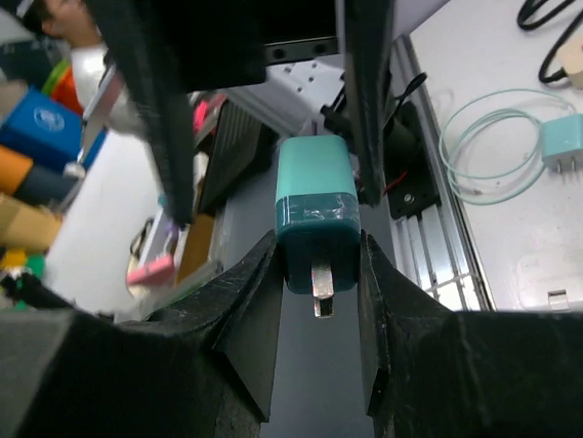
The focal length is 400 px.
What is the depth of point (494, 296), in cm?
39.1
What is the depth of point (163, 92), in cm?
14.7
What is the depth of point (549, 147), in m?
0.394
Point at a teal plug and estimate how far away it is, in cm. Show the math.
Position in the image: (318, 209)
Opposite edges: (276, 226), (359, 226)
Span in pixels = 359 - 276 = 83 px
Physical span ≈ 2.5 cm
Distance = focal length · physical span / span in pixels = 400 · 2.5 / 83 = 12.0 cm
